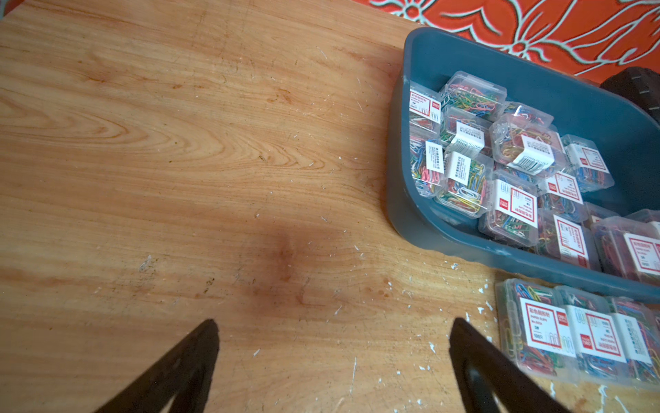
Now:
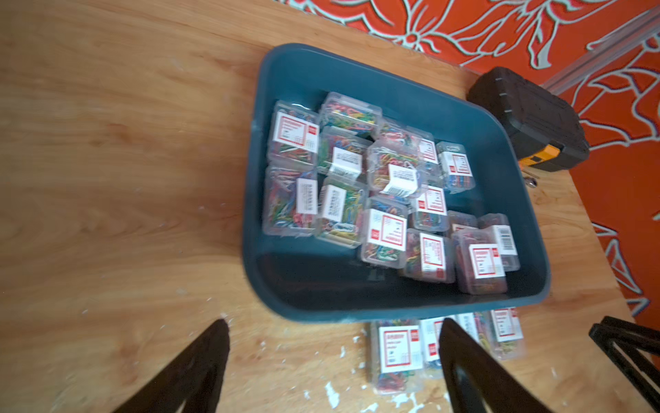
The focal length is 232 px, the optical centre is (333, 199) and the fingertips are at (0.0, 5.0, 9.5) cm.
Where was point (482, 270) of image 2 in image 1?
[645, 264]
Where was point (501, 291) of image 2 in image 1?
out of view
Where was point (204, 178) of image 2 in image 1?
[341, 136]
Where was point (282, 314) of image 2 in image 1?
[441, 233]
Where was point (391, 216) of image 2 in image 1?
[519, 191]
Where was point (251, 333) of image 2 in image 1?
[379, 271]
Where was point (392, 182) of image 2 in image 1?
[525, 152]
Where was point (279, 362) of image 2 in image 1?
[404, 305]
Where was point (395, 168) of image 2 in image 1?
[528, 139]
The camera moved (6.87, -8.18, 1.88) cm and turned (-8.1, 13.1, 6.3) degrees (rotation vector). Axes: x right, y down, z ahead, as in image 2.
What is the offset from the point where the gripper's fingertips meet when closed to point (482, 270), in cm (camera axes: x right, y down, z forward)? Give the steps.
In image 1: (645, 264)
Lens distortion: small
With the camera's turn undone = (645, 264) rotated by (8.1, -13.1, -6.3) degrees = (528, 196)
Disparity in y = 196 − 270 = -74 px
Pixels from centre = 196 − 199 = -3 px
Depth = (focal length × move down − pixels from centre × move ahead) ÷ disparity = (232 × (-8.18) − (-3) × 1.88) ÷ (-74) = (-1897.76 − (-5.64)) ÷ (-74) = -1892.12 ÷ (-74) = 25.6 cm
Right of the camera ≈ 16.5 cm
Down from the camera ≈ 7.3 cm
Offset = (right, down, depth) − fingertips = (16.5, 7.3, 25.6) − (0.0, 5.0, 9.5) = (16.5, 2.3, 16.1) cm
Would the fingertips close on that exact spot? no
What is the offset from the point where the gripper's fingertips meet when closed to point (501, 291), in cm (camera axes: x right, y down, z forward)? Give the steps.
In image 1: out of view, so can't triangulate
Depth ≈ 26.0 cm
Right of the camera ≈ 18.9 cm
Down from the camera ≈ 9.7 cm
Offset = (right, down, depth) − fingertips = (18.9, 9.7, 26.0) − (0.0, 5.0, 9.5) = (18.9, 4.7, 16.5) cm
Would the fingertips close on that exact spot? no
